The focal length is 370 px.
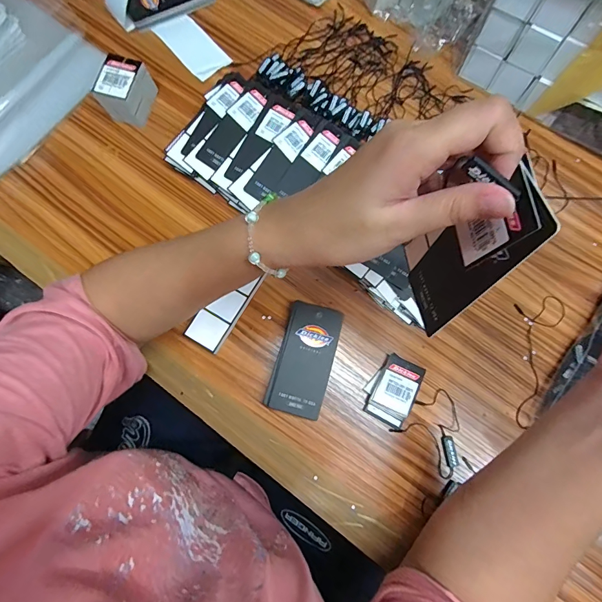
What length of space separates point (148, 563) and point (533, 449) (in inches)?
9.64

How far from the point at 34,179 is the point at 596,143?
0.643 m

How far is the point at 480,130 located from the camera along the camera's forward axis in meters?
0.156

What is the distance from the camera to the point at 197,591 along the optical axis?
242 mm

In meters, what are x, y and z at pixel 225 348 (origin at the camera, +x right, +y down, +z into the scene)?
(-0.078, 0.049, 0.385)

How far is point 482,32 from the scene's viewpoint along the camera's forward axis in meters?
0.404

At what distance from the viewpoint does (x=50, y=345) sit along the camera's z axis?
0.823ft

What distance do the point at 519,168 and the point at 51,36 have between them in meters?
0.531

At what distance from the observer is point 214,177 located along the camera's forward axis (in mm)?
400

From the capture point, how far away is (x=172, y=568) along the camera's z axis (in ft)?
0.817

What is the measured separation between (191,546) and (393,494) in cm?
18.7

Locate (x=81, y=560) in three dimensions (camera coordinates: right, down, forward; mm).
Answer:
(-113, 134, 192)

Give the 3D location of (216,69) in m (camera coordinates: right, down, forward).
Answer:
(-0.104, -0.284, 0.457)

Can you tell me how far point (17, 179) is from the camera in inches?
16.51

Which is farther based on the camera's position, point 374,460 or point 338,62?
point 338,62

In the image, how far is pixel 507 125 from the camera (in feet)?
0.506

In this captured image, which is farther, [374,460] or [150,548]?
[374,460]

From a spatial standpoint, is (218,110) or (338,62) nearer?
(218,110)

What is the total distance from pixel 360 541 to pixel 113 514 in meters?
0.226

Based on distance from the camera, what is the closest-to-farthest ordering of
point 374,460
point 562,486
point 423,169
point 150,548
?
point 423,169 < point 562,486 < point 150,548 < point 374,460

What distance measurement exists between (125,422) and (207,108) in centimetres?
39.1

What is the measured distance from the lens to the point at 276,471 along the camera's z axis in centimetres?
36.8

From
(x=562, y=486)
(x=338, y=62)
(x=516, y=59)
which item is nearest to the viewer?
(x=562, y=486)
